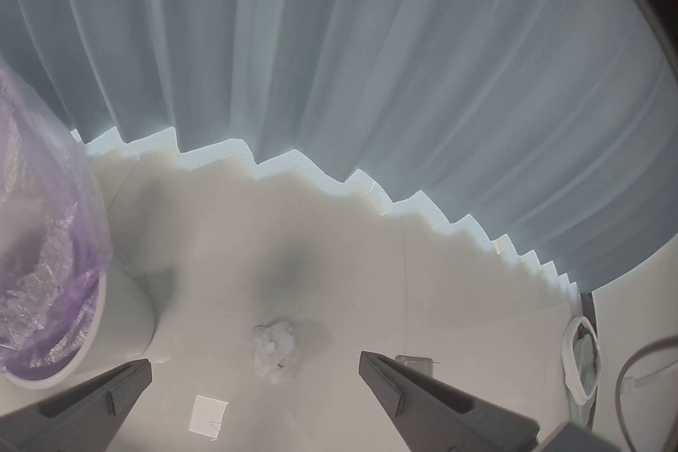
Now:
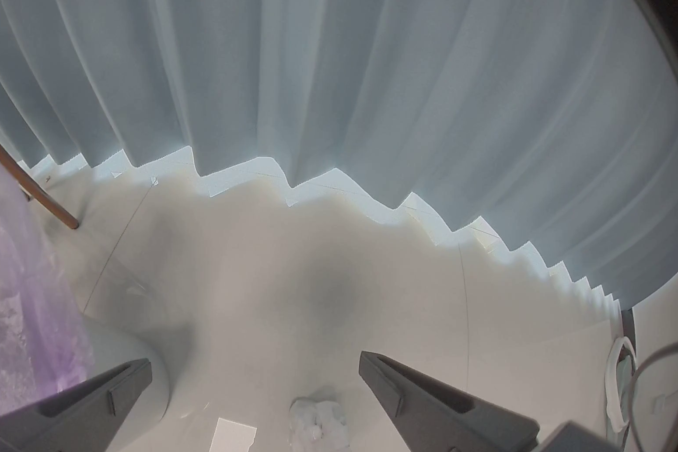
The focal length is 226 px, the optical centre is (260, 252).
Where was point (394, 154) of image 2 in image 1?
[339, 136]
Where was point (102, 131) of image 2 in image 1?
[97, 112]
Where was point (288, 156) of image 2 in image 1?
[254, 138]
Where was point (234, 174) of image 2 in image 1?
[210, 153]
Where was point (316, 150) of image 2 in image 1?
[276, 133]
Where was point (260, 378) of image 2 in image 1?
[228, 311]
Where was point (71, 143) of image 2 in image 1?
[69, 120]
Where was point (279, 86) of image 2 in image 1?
[248, 81]
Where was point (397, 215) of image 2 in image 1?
[346, 188]
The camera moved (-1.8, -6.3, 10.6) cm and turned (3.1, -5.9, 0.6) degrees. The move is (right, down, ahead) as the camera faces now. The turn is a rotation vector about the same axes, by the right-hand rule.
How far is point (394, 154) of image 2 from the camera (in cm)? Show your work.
Match in image 1: (339, 136)
Lens distortion: too large to triangulate
Depth by eye ≈ 36.3 cm
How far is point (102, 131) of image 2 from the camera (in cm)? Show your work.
Match in image 1: (97, 112)
Lens distortion: too large to triangulate
Depth by eye ≈ 50.2 cm
